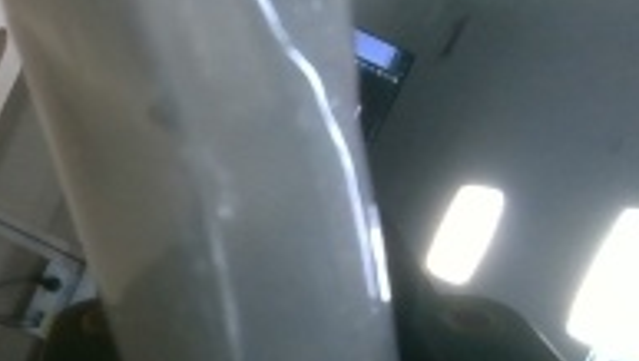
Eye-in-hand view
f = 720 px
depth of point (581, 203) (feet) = 10.8
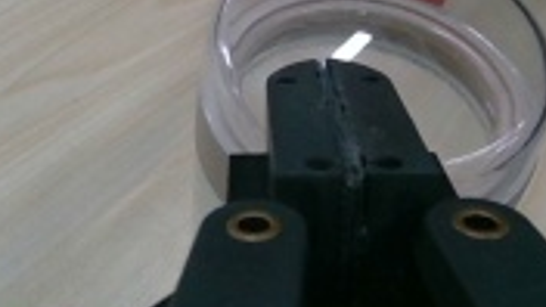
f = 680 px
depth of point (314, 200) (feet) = 0.3
